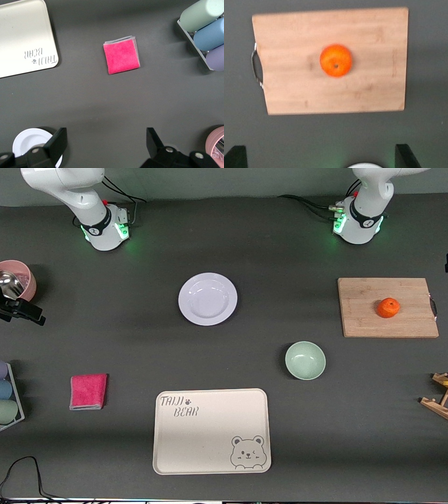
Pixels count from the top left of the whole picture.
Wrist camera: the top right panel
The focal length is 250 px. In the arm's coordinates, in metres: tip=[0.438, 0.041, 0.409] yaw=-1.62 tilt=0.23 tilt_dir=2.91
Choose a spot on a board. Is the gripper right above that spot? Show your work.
Board: at (293, 82)
Spot straight below the gripper: (340, 36)
Gap right in the picture ≈ -0.110 m
Gap up in the picture ≈ -0.107 m
Picture right, in the arm's axes = (cos(yaw), sin(yaw)) = (cos(-1.62), sin(-1.62)) = (-0.049, -0.999)
Picture up, in the arm's axes = (-sin(yaw), cos(yaw)) = (0.999, -0.049)
Move = gap right · picture right + gap up · picture up = -0.110 · (-0.049, -0.999) + (-0.107) · (0.999, -0.049) = (-0.102, 0.115) m
Goal = tip + move = (0.438, 0.041) + (-0.102, 0.115) = (0.336, 0.156) m
Length of the move = √((-0.102)² + 0.115²) = 0.154 m
Lined up (within 0.02 m)? 0.154 ≥ 0.02, so no
